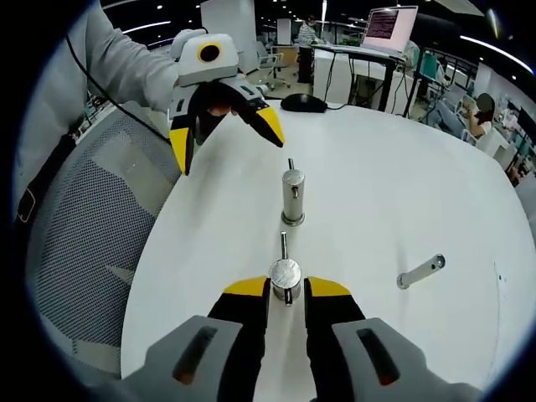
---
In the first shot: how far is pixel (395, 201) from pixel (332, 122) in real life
Approximately 218 mm
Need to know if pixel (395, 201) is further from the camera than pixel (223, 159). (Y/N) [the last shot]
N
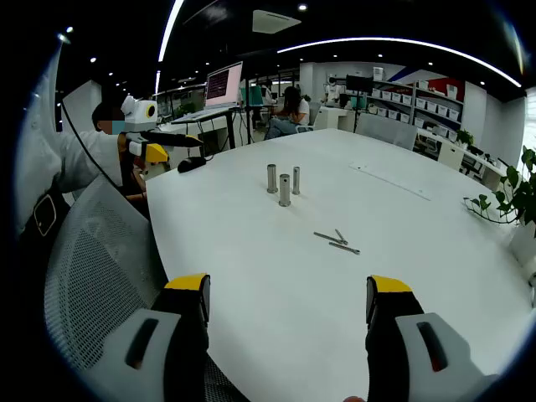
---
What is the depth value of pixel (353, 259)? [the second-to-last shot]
Approximately 166 mm
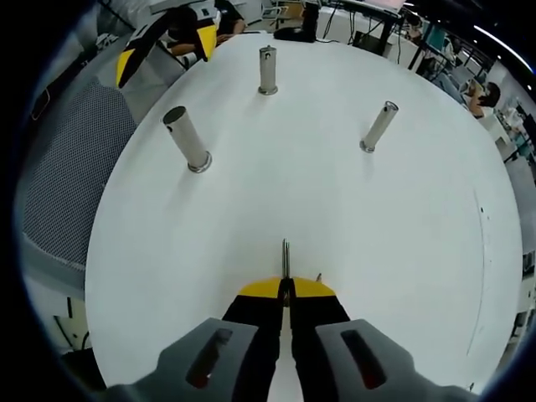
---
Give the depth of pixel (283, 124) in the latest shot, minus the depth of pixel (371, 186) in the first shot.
-43 mm
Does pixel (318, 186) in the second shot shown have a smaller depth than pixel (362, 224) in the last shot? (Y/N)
N
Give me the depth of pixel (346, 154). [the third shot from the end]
Approximately 269 mm
